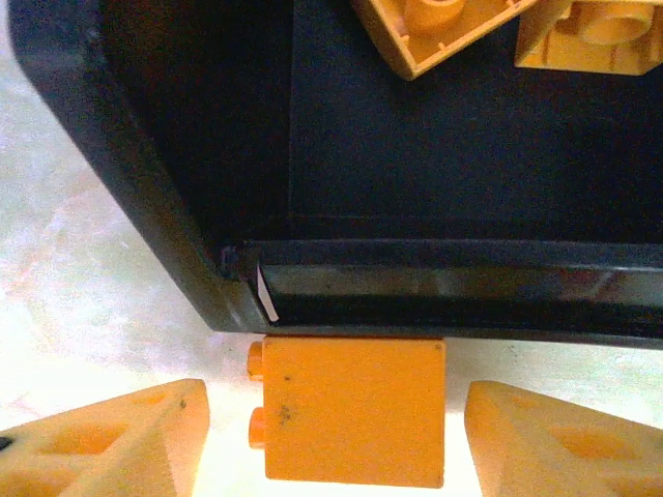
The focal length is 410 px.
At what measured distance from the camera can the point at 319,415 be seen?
0.086 m

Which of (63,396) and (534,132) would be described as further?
(63,396)

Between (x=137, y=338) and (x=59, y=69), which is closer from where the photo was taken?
(x=59, y=69)

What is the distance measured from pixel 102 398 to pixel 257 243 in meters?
0.093

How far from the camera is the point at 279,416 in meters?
0.087

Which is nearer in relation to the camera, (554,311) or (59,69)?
(59,69)

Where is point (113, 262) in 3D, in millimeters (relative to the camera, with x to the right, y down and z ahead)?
(-67, 4, 124)

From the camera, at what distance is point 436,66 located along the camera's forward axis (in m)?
0.108

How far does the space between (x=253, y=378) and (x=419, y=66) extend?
0.078 meters

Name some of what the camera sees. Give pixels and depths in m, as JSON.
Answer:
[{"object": "orange-yellow brick", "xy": [352, 409], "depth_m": 0.085}, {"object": "black bin", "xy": [155, 207], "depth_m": 0.058}]

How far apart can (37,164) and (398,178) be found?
0.111 metres

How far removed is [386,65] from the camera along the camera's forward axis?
4.31 inches

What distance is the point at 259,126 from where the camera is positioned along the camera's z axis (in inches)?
3.47

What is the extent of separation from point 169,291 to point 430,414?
8.2 centimetres

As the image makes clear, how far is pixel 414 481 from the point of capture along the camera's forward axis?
85 mm

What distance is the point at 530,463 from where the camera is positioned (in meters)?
0.064

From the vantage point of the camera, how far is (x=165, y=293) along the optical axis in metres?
0.123

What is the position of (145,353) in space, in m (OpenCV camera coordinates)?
(-0.057, 0.032, 0.124)
